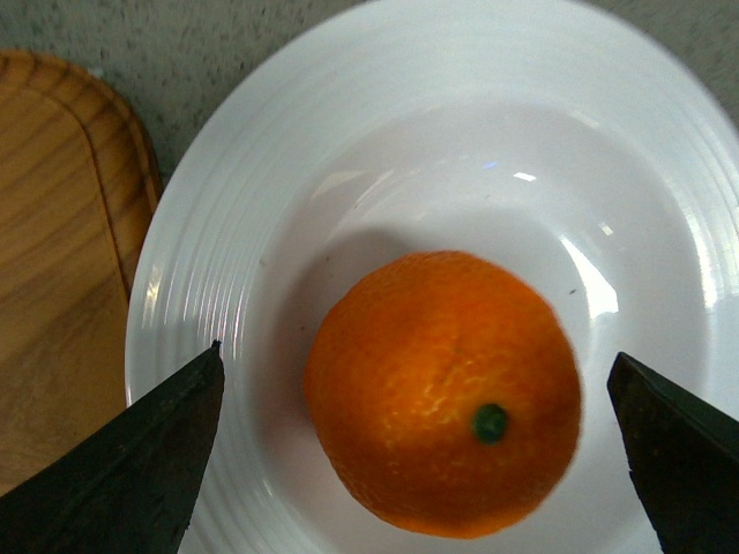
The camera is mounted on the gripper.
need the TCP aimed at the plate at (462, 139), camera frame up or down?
Up
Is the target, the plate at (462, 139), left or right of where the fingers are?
Right
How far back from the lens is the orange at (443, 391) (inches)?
3.6 in
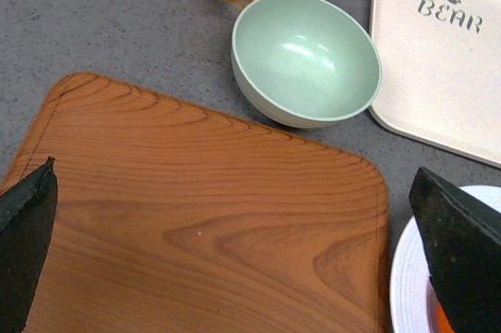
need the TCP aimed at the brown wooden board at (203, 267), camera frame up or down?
Down
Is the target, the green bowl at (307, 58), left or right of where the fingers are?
Right
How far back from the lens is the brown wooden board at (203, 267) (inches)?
12.1 in
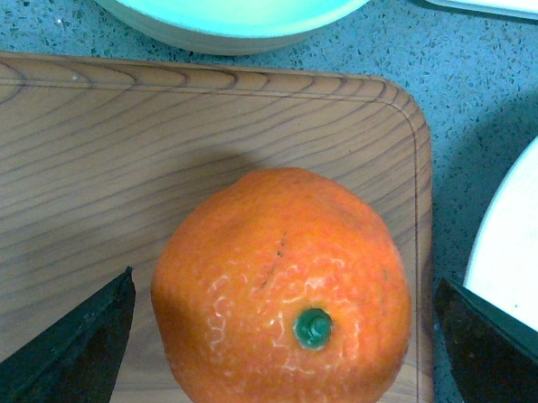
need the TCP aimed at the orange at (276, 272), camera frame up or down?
Up
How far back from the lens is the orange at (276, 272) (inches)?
3.0 in
